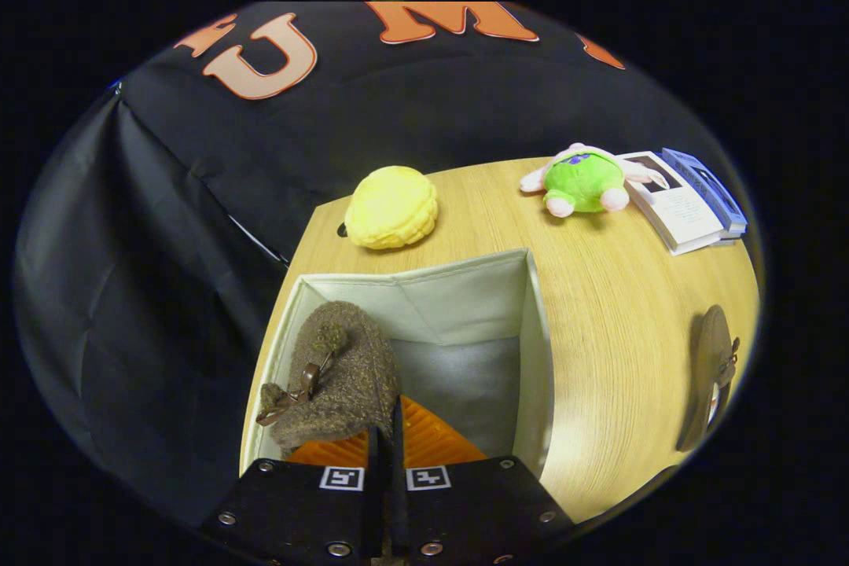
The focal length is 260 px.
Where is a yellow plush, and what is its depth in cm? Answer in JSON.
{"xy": [391, 206], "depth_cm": 36.8}
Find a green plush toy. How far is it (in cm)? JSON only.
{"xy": [583, 182], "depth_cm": 23.8}
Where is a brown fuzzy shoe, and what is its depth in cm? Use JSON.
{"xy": [340, 377], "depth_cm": 12.8}
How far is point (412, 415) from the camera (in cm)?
11.5
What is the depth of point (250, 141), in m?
0.49
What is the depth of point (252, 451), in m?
0.15
